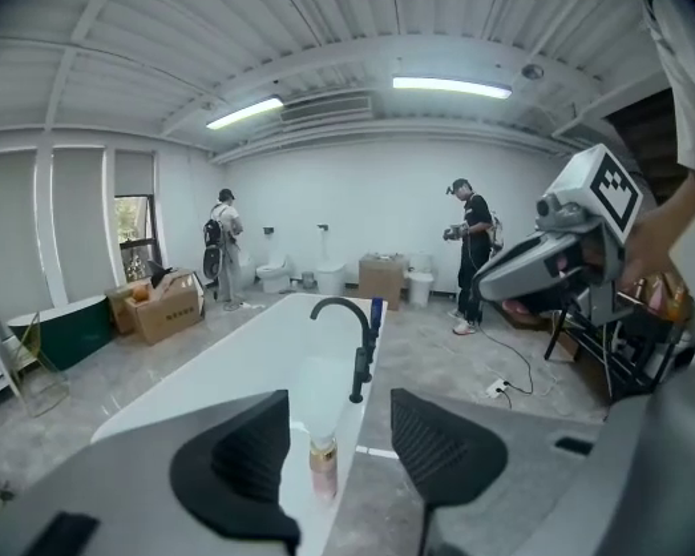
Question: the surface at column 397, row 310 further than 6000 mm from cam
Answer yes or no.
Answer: No

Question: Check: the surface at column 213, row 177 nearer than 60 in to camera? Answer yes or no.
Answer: No

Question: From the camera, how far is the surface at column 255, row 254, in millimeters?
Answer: I'd say 4070 mm.

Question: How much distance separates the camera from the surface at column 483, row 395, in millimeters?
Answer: I'd say 1202 mm.

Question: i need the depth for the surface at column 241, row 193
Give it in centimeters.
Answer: The depth is 382.7 cm.

